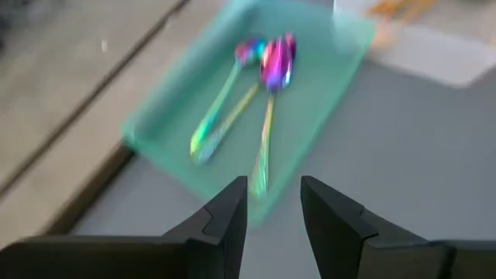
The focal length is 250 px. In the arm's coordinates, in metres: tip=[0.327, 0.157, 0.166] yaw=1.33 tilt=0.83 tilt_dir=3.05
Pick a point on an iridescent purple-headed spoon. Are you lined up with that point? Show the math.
Iridescent purple-headed spoon: pixel (276, 64)
Spot straight below the gripper: (287, 234)
Offset right in the image ≈ -0.001 m
Offset up in the image ≈ 0.202 m
Image right, in the arm's axes = (cos(yaw), sin(yaw)) = (cos(1.33), sin(1.33)) = (0.238, 0.971)
Image up, in the arm's axes = (-sin(yaw), cos(yaw)) = (-0.971, 0.238)
Move = offset right × image right + offset up × image up = -0.001 × (0.238, 0.971) + 0.202 × (-0.971, 0.238) = (-0.196, 0.047) m
Goal = tip + move = (0.327, 0.157) + (-0.196, 0.047) = (0.131, 0.204) m
Length of the move = √((-0.196)² + 0.047²) = 0.202 m
Lined up (within 0.02 m)? 0.202 ≥ 0.02, so no
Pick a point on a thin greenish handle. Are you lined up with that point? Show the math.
Thin greenish handle: pixel (259, 181)
Spot straight below the gripper: (287, 234)
Offset right in the image ≈ -0.028 m
Offset up in the image ≈ 0.057 m
Image right, in the arm's axes = (cos(yaw), sin(yaw)) = (cos(1.33), sin(1.33)) = (0.238, 0.971)
Image up, in the arm's axes = (-sin(yaw), cos(yaw)) = (-0.971, 0.238)
Move = offset right × image right + offset up × image up = -0.028 × (0.238, 0.971) + 0.057 × (-0.971, 0.238) = (-0.062, -0.014) m
Goal = tip + move = (0.327, 0.157) + (-0.062, -0.014) = (0.265, 0.143) m
Length of the move = √((-0.062)² + (-0.014)²) = 0.064 m
Lined up (within 0.02 m)? 0.064 ≥ 0.02, so no
